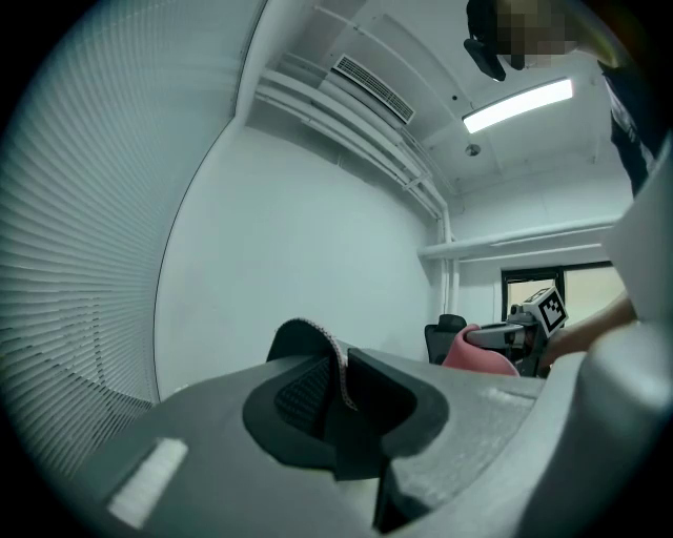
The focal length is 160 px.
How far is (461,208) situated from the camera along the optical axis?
2.07 metres

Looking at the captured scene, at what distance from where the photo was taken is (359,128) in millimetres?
1280

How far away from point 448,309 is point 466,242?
0.98m

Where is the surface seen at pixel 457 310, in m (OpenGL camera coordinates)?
(1.812, -0.610, -2.019)

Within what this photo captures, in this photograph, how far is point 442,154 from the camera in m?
1.74

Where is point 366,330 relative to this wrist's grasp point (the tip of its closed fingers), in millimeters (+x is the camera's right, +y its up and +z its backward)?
(296, -584, -1486)

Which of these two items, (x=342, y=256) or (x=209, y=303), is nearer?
(x=209, y=303)

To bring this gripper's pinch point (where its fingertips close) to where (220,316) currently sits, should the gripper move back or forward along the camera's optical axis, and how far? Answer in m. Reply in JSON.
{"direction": "forward", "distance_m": 0.811}

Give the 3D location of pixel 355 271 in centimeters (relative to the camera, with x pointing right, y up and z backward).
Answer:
(18.7, -1.5, -159.9)

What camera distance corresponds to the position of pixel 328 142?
63.25 inches

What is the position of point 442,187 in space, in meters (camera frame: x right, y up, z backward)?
(1.697, 1.345, -2.132)

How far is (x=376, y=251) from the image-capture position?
178.9 cm

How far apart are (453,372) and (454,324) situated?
5.582 ft

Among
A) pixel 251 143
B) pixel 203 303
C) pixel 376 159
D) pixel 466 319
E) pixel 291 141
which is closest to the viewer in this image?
pixel 203 303

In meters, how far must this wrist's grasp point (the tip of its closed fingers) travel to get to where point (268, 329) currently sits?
1.19

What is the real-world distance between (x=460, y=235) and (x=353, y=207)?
173.2 cm

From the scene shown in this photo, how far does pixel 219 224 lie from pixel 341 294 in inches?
46.12

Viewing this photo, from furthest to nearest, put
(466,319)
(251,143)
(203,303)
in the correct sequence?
1. (466,319)
2. (251,143)
3. (203,303)

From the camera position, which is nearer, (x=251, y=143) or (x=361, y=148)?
(x=251, y=143)

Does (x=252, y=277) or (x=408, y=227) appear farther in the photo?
(x=408, y=227)

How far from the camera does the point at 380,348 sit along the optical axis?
1.68 metres

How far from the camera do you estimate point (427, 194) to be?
2.03 m

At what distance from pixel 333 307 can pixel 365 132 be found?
1738mm

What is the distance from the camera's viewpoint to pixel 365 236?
172.0 cm

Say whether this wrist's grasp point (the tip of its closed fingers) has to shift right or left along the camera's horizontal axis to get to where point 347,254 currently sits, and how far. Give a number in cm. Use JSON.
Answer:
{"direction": "right", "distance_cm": 9.1}

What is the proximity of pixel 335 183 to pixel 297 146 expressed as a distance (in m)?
0.57

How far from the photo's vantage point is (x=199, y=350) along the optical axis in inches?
31.98
